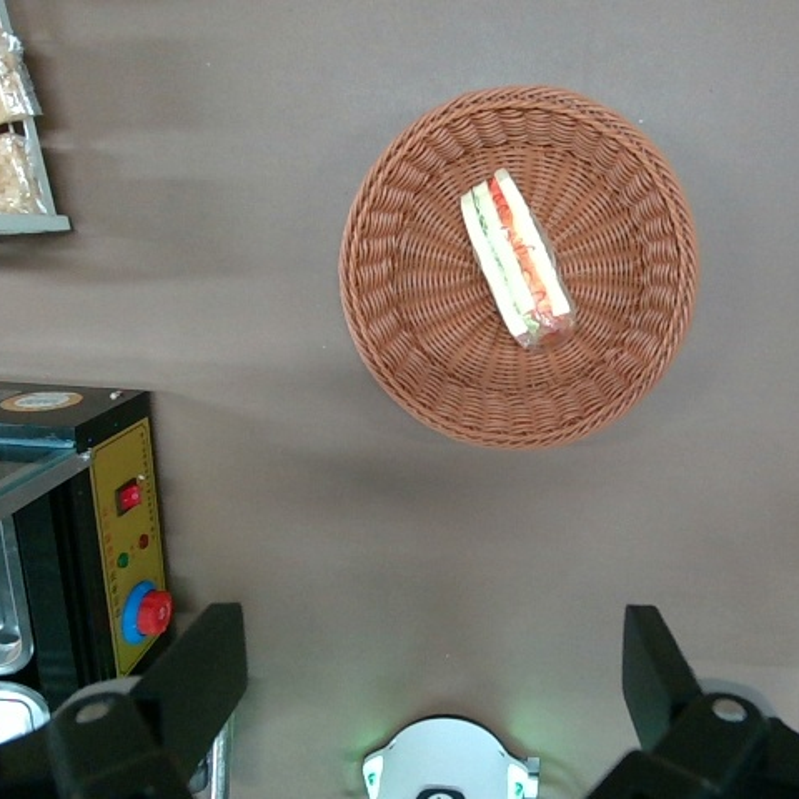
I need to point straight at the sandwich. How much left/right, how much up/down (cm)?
right by 3.6 centimeters / up by 10.9 centimeters

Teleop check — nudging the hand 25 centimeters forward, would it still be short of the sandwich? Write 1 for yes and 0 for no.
1

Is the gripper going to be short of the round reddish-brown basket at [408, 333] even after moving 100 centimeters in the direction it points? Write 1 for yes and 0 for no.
0

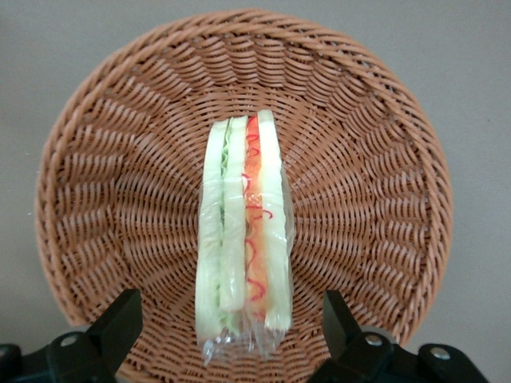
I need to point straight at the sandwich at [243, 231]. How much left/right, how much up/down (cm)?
right by 0.5 centimeters / up by 3.4 centimeters

